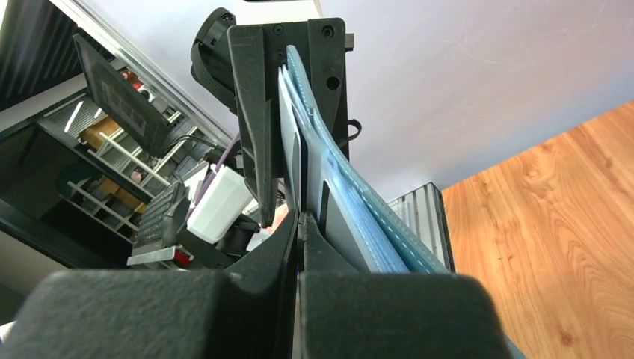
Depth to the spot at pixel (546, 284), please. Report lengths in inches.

17 inches.

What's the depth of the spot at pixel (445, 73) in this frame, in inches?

23 inches.

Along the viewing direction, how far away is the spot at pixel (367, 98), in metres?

0.64 metres.

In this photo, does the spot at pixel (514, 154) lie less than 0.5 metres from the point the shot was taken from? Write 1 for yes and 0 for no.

0

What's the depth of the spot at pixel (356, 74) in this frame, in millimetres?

619 millimetres.

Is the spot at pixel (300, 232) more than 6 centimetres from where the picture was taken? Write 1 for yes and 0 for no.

1

